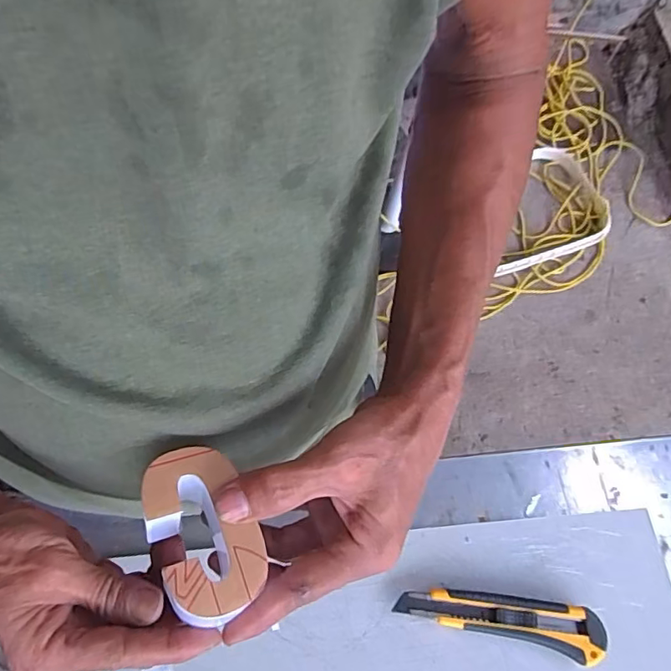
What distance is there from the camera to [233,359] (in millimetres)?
269

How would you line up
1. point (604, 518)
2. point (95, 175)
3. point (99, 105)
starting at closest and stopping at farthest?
point (99, 105) → point (95, 175) → point (604, 518)

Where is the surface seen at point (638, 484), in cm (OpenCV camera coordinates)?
(27.2, 14.0, 50.8)

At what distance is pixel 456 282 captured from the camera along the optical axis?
32.0cm

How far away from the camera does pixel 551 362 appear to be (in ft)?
4.75

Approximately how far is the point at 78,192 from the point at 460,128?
0.22m

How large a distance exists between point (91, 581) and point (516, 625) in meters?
0.33

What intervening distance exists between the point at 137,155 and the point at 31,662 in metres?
0.23

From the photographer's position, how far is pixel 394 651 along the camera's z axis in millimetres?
412

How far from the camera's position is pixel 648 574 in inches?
18.39

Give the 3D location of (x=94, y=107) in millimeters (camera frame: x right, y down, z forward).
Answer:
(-82, -74, 188)

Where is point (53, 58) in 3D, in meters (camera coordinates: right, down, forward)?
(-0.088, -0.083, 0.173)

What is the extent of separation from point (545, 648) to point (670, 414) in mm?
1178

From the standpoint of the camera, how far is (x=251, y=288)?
0.886 feet

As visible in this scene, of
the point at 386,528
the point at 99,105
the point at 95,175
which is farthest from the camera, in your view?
the point at 386,528

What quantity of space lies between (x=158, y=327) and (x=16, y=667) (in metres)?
0.18

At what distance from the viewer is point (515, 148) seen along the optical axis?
0.34 m

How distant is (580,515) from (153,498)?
1.298ft

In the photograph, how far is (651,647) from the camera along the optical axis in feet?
1.42

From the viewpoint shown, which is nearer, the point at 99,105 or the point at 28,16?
the point at 28,16

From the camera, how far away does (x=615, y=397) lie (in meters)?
1.40

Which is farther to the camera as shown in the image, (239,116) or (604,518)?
(604,518)

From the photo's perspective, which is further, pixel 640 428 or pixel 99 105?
pixel 640 428
